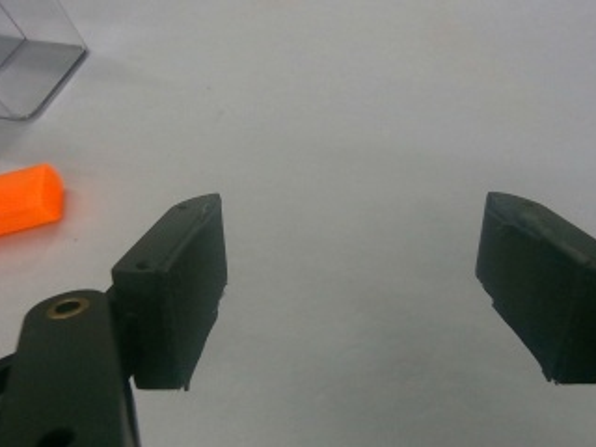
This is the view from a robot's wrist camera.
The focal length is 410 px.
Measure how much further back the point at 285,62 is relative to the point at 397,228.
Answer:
5.7 cm.
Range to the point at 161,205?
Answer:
16.9 cm.
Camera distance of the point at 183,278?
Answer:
7.7 cm.
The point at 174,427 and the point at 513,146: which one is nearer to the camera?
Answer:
The point at 174,427.
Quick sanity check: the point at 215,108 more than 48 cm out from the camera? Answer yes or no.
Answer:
No.
